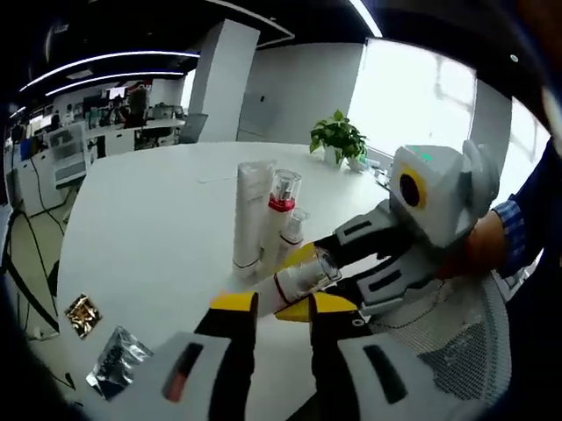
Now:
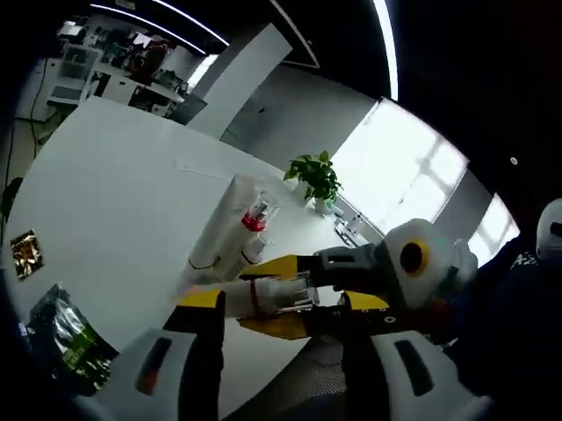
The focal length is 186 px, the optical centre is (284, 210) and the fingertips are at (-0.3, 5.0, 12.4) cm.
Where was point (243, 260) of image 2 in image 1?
[285, 243]
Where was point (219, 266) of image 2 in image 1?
[265, 257]
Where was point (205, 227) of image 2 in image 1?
[235, 226]
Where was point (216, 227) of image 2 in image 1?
[243, 223]
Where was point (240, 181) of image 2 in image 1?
[249, 170]
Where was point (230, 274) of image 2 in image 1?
[278, 262]
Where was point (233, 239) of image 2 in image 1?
[268, 226]
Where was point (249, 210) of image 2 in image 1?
[273, 193]
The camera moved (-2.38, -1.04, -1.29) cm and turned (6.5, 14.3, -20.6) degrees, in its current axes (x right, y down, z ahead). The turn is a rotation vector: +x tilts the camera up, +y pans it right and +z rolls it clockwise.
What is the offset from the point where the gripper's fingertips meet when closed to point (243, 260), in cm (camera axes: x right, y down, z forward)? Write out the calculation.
Same point in image 1: (285, 243)
Lens distortion: too large to triangulate
Depth by eye: about 26.1 cm
Right of the camera: about -5.9 cm
Down from the camera: about 7.2 cm
Offset = (right, down, depth) - fingertips = (-5.9, 7.2, 26.1) - (-0.3, 5.0, 12.4) = (-5.6, 2.2, 13.7) cm
Between the fingers? no
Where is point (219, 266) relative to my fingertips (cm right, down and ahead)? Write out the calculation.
Same point in image 1: (265, 257)
Lens distortion: too large to triangulate
Depth by eye: about 27.8 cm
Right of the camera: about -10.5 cm
Down from the camera: about 9.0 cm
Offset = (right, down, depth) - fingertips = (-10.5, 9.0, 27.8) - (-0.3, 5.0, 12.4) = (-10.2, 4.0, 15.4) cm
Between the fingers? no
